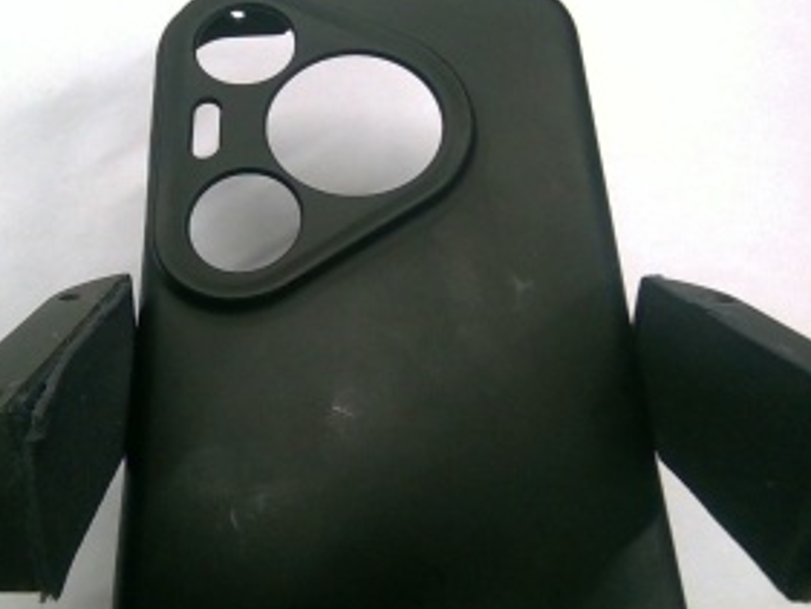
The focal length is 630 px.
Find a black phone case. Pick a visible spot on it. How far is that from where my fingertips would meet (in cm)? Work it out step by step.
Where the fingertips would meet: at (371, 344), depth ≈ 11.4 cm
Black phone case: at (396, 492), depth ≈ 8.4 cm
Ahead = object depth - fingertip depth = 8.4 - 11.4 = -3.0 cm
Right of the fingertips ≈ 0.1 cm
Down from the fingertips ≈ 1.8 cm
Total distance = √(ahead² + right² + down²) = √((-3.0)² + 0.1² + 1.8²) = 3.5 cm
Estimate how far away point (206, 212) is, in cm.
14.4
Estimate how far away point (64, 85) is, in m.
0.155
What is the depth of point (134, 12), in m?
0.166
